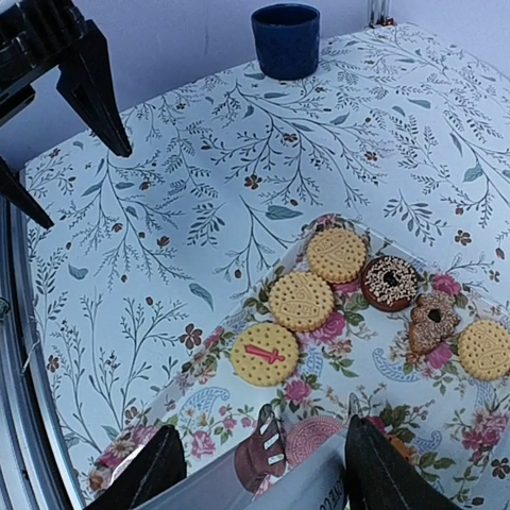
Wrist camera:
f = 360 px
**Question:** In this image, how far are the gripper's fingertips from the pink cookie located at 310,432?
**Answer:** About 14.4 cm.

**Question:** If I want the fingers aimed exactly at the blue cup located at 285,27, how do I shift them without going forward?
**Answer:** 2.9 cm to the right and 17.3 cm up, roughly.

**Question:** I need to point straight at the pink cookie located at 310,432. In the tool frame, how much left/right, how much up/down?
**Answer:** To line the gripper up with the pink cookie located at 310,432 in its own frame, it should move 3.1 cm to the right and 11.3 cm down.

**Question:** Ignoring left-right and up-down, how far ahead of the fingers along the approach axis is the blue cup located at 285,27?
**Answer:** It's 39.6 cm.

